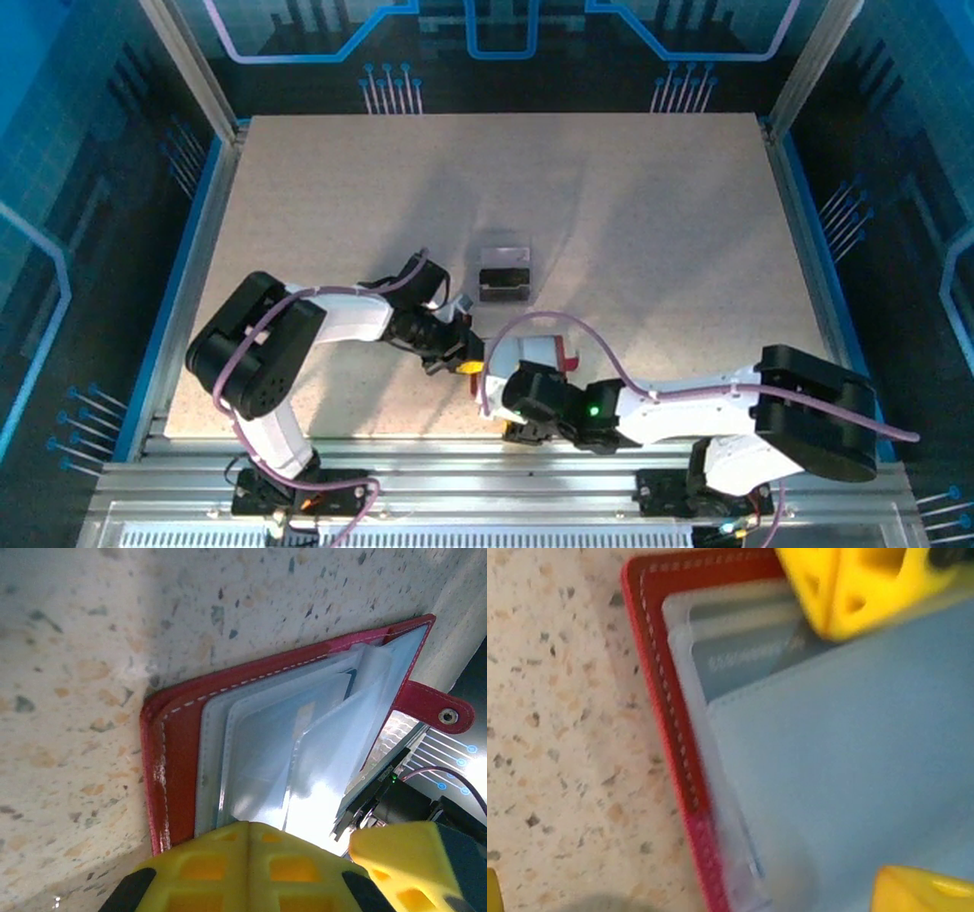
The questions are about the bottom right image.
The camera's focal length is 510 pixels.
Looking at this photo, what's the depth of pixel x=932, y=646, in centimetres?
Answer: Depth: 14.0 centimetres.
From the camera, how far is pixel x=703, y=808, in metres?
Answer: Close to 0.113 metres.
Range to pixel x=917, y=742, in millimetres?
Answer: Around 138 millimetres.
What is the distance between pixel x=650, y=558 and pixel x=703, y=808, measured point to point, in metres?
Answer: About 0.057 metres, straight-line.
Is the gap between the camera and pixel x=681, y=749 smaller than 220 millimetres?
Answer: yep
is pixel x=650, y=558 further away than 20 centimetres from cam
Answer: nope
